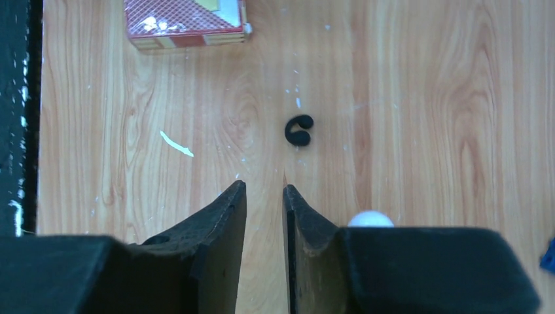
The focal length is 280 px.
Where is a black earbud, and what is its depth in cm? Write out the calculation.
Pixel: (297, 137)
Endpoints: (295, 145), (301, 115)
Apparent size = √((301 - 295)² + (145 - 115)²) = 31 px
Physical size ≈ 2.5 cm
Depth = focal length · physical size / apparent size = 280 · 2.5 / 31 = 22.6 cm
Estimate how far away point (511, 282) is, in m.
0.030
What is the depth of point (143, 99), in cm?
23.0
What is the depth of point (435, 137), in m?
0.239
